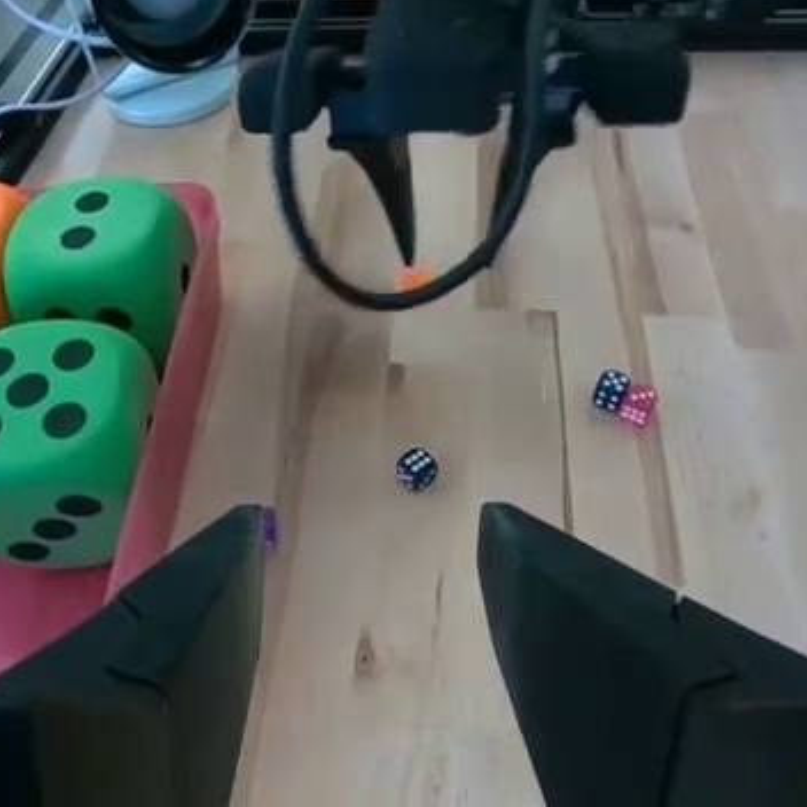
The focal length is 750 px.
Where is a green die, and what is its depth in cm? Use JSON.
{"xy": [44, 402], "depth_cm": 28.3}
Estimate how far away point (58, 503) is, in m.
0.281
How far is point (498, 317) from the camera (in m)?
0.400
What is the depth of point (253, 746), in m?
0.277
